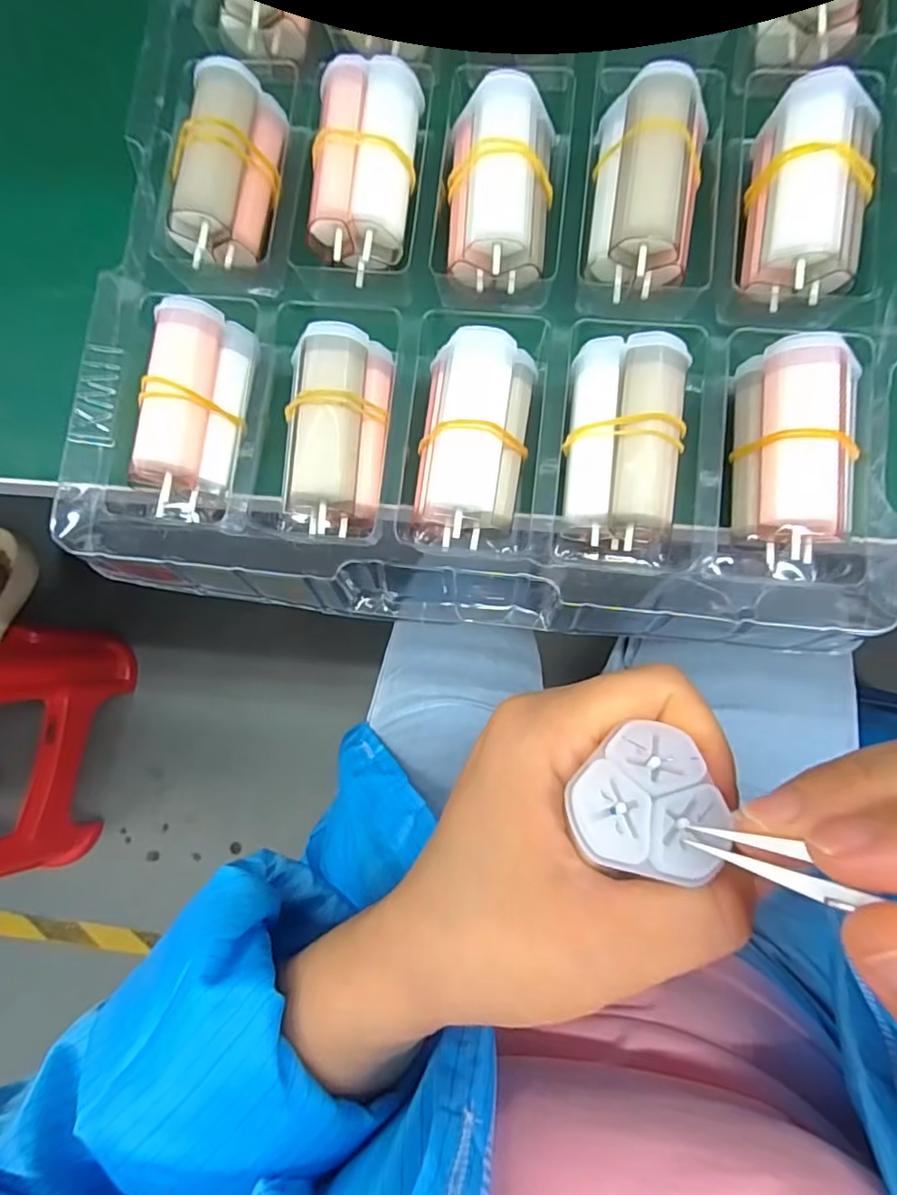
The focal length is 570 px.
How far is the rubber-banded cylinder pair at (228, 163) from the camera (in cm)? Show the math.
Opposite edges: (226, 56), (196, 268)
True span ≈ 8.2 cm
Span in the image = √((226 − 196)² + (268 − 56)²) = 214 px
Depth = focal length × true span ÷ span in the image = 570 × 8.2 ÷ 214 = 21.8 cm
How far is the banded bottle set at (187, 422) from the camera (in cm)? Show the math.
Opposite edges: (198, 299), (158, 515)
True span ≈ 8.0 cm
Span in the image = √((198 − 158)² + (515 − 299)²) = 220 px
Depth = focal length × true span ÷ span in the image = 570 × 8.0 ÷ 220 = 20.7 cm
